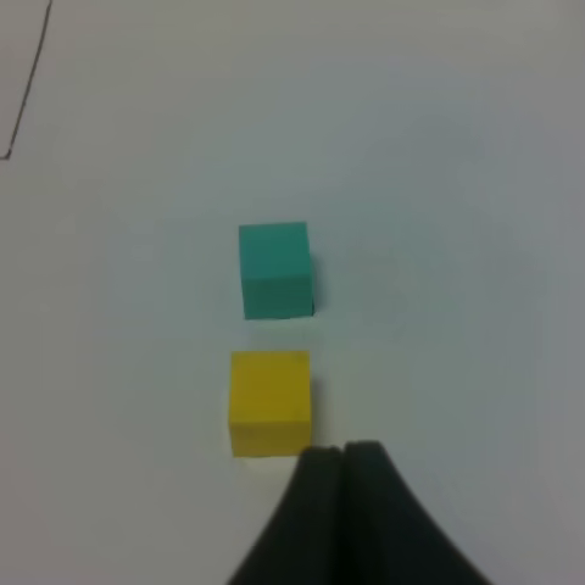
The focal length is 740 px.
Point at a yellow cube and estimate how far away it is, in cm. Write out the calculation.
Location: (269, 407)
Opposite edges: (270, 352), (270, 455)
Size in pixels = 455 - 352 = 103 px
Real size ~ 5.3 cm
Distance = focal length * real size / size in pixels = 740 * 5.3 / 103 = 38.1 cm
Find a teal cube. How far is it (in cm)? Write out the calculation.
Location: (276, 261)
Opposite edges: (274, 225), (278, 318)
Size in pixels = sqrt((278 - 274)**2 + (318 - 225)**2) = 93 px
Real size ~ 5.5 cm
Distance = focal length * real size / size in pixels = 740 * 5.5 / 93 = 43.8 cm
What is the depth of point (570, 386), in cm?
41.9
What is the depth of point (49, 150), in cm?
52.7
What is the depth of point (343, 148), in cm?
54.0
